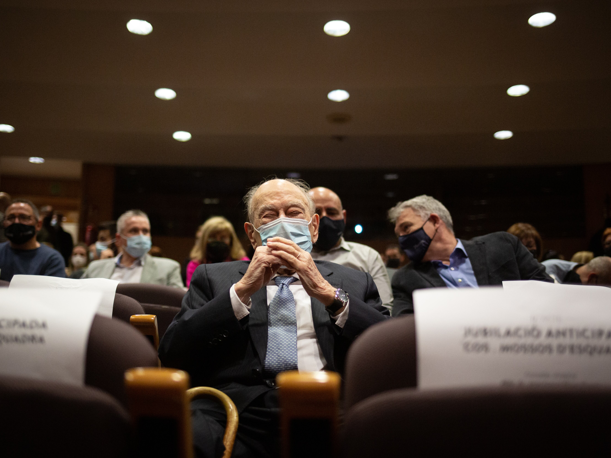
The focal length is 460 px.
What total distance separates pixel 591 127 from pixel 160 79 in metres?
5.55

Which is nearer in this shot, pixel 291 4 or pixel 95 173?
pixel 291 4

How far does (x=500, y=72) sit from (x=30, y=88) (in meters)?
5.07

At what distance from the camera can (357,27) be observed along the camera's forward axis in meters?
3.92

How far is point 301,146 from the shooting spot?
284 inches

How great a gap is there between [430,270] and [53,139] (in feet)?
21.0

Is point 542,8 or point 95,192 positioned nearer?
point 542,8

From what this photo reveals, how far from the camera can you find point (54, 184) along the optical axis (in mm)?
9787

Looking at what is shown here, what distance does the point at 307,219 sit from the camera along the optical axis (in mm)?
1908

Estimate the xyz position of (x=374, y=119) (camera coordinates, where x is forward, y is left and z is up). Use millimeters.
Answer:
(6027, -904, 1431)

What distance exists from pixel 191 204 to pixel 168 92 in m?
3.67

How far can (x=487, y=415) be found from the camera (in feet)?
2.21

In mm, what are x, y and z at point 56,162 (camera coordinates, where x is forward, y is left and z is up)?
(8536, 4723, 1266)

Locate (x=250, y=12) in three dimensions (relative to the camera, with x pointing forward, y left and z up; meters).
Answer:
(3.71, 0.45, 1.76)

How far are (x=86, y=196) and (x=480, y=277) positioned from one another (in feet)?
25.1

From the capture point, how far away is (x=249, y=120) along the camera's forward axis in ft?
19.9

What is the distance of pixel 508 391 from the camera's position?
0.68m

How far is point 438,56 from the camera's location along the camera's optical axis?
14.3 feet

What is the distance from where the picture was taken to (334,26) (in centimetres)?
388

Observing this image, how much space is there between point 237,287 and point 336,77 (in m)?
3.79

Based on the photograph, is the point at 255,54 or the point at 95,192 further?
the point at 95,192

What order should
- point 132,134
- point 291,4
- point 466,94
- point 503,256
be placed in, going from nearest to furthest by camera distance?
point 503,256 → point 291,4 → point 466,94 → point 132,134

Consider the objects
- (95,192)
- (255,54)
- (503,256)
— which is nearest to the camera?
(503,256)
